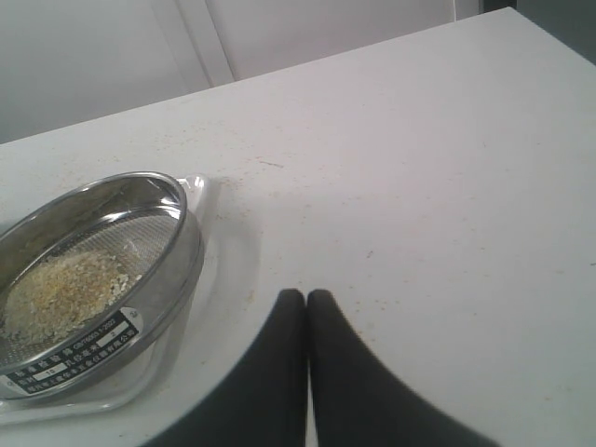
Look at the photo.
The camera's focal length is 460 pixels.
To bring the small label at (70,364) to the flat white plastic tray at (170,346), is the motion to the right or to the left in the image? Right.
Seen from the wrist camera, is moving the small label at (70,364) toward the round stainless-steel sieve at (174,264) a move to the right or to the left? Right.
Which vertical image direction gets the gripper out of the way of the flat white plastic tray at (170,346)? Up.
